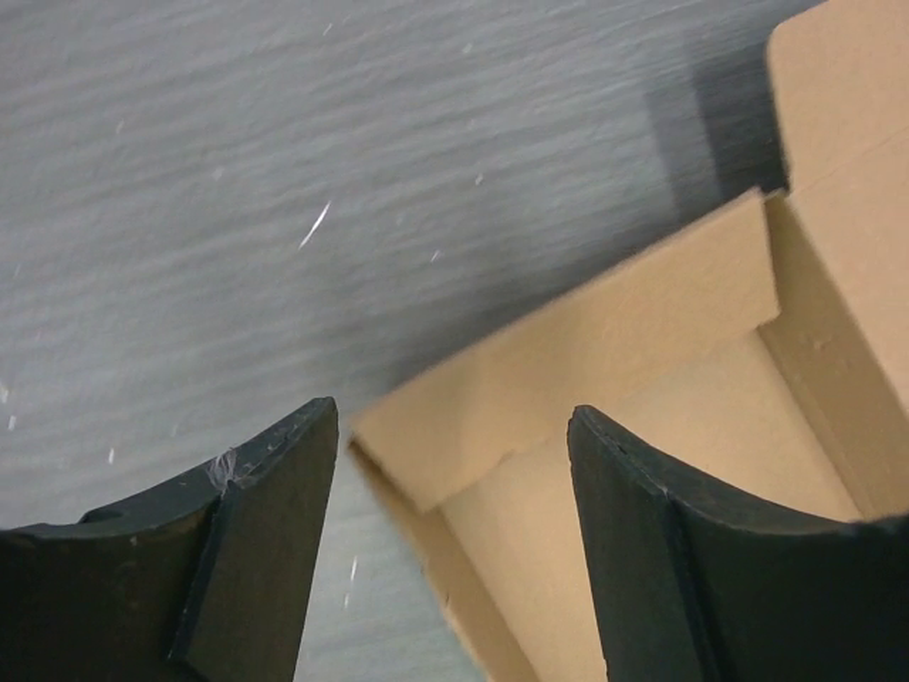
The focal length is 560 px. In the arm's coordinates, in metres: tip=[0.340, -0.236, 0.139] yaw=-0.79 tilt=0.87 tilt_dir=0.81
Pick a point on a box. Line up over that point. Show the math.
Box: at (753, 294)
Where the gripper would land: (454, 385)
Gap right in the picture ≈ 0.119 m
Gap up in the picture ≈ 0.037 m
Picture right, in the arm's axes = (cos(yaw), sin(yaw)) = (cos(-0.79), sin(-0.79)) = (0.704, -0.710)
Picture up, in the arm's axes = (-sin(yaw), cos(yaw)) = (0.710, 0.704)
Move = gap right × picture right + gap up × picture up = 0.119 × (0.704, -0.710) + 0.037 × (0.710, 0.704) = (0.110, -0.058) m
Target = tip + move = (0.340, -0.236) + (0.110, -0.058) = (0.450, -0.294) m
Length of the move = √(0.110² + (-0.058)²) = 0.124 m
Lined up to begin with (within 0.02 m)? 0.124 ≥ 0.02, so no
